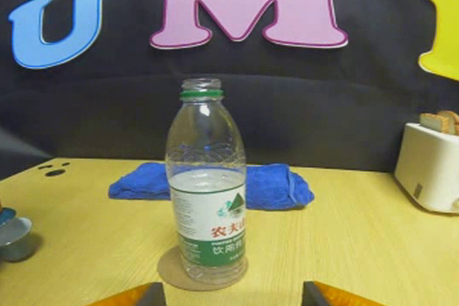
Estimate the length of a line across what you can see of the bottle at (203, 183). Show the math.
True span ≈ 5.8 cm
Endpoints: (170, 186), (245, 180)
Span in the image = √((245 - 170)² + (186 - 180)²) = 75 px
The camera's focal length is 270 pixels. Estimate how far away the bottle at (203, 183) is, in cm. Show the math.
Depth = focal length · true span / span in the image = 270 · 5.8 / 75 = 20.9 cm
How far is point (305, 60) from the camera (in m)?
0.46
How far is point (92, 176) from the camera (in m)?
0.54
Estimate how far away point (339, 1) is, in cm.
37.0
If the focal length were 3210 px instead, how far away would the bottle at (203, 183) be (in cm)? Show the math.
Depth = focal length · true span / span in the image = 3210 · 5.8 / 75 = 248.2 cm
